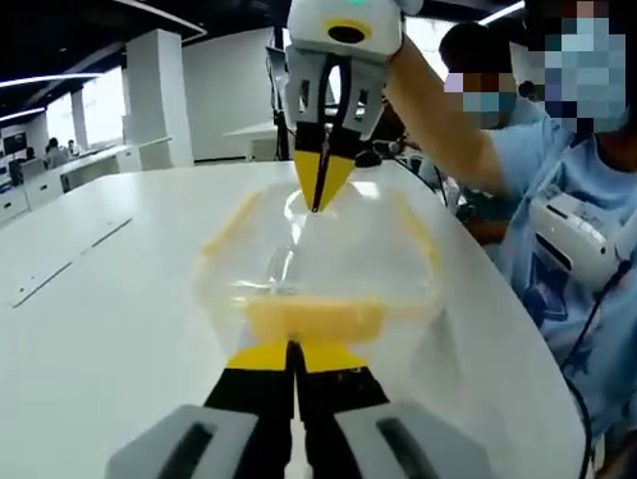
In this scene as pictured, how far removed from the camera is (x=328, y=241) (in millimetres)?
337

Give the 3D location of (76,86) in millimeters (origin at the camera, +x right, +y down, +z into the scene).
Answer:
(-5650, -3484, 3586)

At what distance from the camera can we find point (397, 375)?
16.3 centimetres

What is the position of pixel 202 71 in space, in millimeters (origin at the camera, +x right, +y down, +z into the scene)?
(-2062, -3046, 3883)

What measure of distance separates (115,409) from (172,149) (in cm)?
439.0

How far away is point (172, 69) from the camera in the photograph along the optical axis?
3.262 metres

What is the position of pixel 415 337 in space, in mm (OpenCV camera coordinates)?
(76, 77, 192)

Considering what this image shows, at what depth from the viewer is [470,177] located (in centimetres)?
34.8

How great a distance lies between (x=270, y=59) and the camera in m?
0.749

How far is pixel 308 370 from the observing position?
8.3 cm

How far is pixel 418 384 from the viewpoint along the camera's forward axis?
154 mm

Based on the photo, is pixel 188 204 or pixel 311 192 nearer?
pixel 311 192

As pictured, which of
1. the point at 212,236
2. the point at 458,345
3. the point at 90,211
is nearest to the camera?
the point at 458,345

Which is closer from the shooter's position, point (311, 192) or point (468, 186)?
point (311, 192)

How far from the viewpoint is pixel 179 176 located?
2.367ft

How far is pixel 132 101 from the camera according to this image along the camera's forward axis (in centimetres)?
321.0

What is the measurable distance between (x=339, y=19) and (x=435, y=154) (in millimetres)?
265

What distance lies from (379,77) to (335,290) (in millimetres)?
186

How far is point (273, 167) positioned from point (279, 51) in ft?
1.515

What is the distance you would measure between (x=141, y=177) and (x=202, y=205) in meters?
0.508

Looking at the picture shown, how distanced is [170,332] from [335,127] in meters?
0.215

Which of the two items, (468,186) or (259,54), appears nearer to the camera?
(468,186)

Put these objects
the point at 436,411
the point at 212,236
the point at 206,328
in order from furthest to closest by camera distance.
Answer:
the point at 212,236 > the point at 206,328 > the point at 436,411
